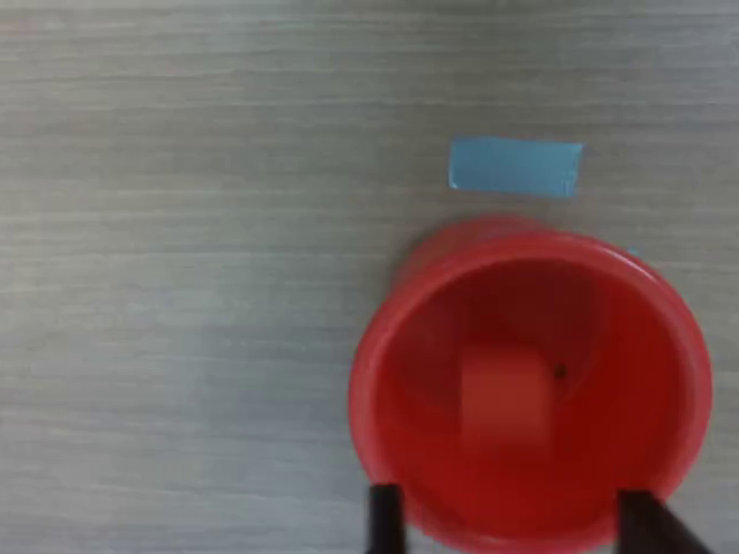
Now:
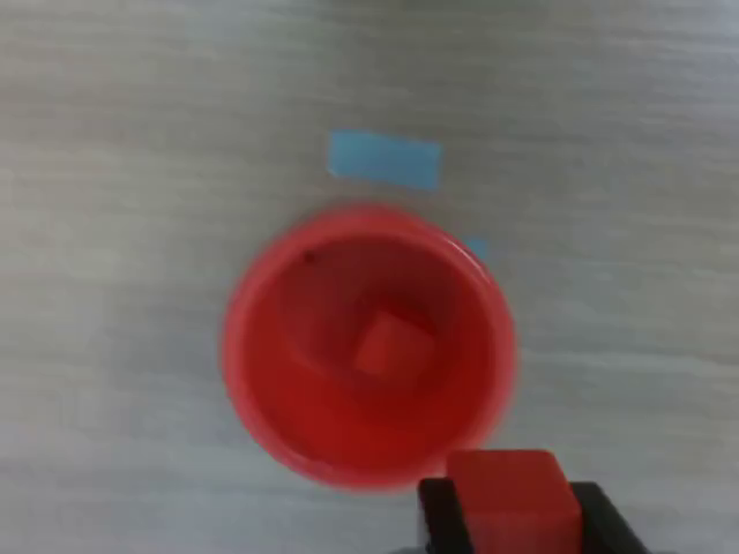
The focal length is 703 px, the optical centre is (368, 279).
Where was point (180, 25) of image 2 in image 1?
[272, 31]
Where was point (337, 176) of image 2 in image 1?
[457, 189]
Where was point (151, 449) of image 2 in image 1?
[258, 508]
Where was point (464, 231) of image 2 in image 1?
[610, 243]
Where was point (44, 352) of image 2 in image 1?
[137, 407]
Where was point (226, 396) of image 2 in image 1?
[339, 445]
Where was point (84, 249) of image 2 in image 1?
[176, 291]
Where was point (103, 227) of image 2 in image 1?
[195, 266]
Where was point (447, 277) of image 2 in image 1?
[595, 299]
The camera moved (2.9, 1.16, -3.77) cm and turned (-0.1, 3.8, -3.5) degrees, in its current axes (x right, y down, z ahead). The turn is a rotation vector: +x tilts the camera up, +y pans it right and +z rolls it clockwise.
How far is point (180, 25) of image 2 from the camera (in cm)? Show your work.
Match in image 1: (272, 31)
Lens distortion: small
With the camera's turn undone = (272, 31) rotated by (0.1, -3.8, 3.5) degrees = (240, 20)
Disparity in x = 240 - 180 = 60 px
Pixels from centre = 240 - 368 = -128 px
Depth = (focal length * move right - pixels from centre * move ahead) / disparity = (703 * 2.9 - (-128) * (-3.77)) / 60 = (2038.7 - 482.56) / 60 = 1556.14 / 60 = 25.9 cm
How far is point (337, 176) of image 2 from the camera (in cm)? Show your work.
Match in image 1: (457, 189)
Lens distortion: small
With the camera's turn undone = (457, 189) rotated by (0.1, -3.8, 3.5) degrees = (415, 192)
Disparity in x = 415 - 337 = 78 px
Pixels from centre = 415 - 368 = 47 px
Depth = (focal length * move right - pixels from centre * move ahead) / disparity = (703 * 2.9 - 47 * (-3.77)) / 78 = (2038.7 - (-177.19)) / 78 = 2215.89 / 78 = 28.4 cm
